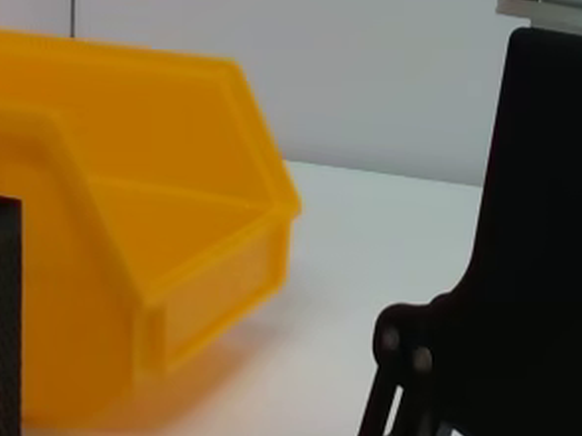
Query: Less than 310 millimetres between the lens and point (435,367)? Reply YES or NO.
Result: YES.
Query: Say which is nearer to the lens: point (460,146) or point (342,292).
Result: Point (342,292).
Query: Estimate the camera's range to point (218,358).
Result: 517 millimetres.
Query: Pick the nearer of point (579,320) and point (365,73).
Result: Point (579,320).
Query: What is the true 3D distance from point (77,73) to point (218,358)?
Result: 140 millimetres.
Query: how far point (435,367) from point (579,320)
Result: 34 millimetres.
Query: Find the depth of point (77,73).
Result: 538 millimetres.
